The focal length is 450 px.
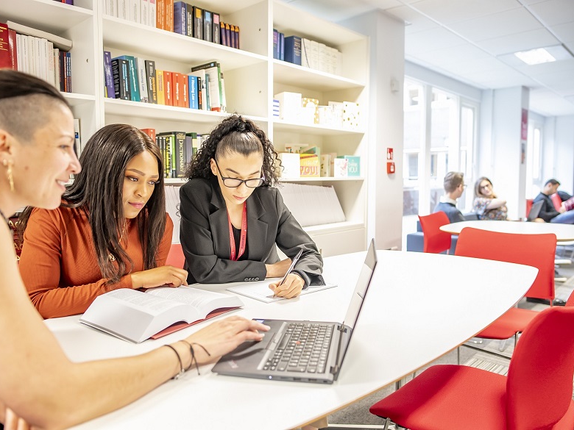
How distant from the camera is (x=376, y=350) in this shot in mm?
1154

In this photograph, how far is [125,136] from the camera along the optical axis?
1.60 m

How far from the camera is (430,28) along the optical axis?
16.4ft

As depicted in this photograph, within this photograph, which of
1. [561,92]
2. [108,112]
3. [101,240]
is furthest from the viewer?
[561,92]

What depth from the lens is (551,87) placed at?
8.20 m

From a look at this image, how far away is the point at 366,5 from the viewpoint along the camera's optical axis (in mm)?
4359

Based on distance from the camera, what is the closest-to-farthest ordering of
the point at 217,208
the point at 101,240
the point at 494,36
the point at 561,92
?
the point at 101,240
the point at 217,208
the point at 494,36
the point at 561,92

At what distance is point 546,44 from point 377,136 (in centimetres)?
284

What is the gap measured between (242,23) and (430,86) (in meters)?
4.27

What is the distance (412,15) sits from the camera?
4.63 m

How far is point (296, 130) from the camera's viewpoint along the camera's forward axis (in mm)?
4209

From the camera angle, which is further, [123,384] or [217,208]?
[217,208]

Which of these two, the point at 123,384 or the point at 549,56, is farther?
the point at 549,56

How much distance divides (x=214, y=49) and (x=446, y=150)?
5670 mm

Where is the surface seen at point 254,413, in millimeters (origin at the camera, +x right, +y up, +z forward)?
(-62, -375, 839)

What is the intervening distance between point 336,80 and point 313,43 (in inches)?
15.8

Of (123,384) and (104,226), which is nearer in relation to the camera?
(123,384)

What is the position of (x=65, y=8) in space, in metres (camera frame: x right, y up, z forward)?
(-1.19, 1.11, 2.36)

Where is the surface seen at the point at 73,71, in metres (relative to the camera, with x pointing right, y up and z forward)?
(-1.26, 0.85, 2.61)

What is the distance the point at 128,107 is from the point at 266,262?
140 centimetres

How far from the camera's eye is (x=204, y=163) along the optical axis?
6.85ft

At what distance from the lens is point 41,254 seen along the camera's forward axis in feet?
4.64

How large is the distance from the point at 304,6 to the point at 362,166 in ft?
5.41
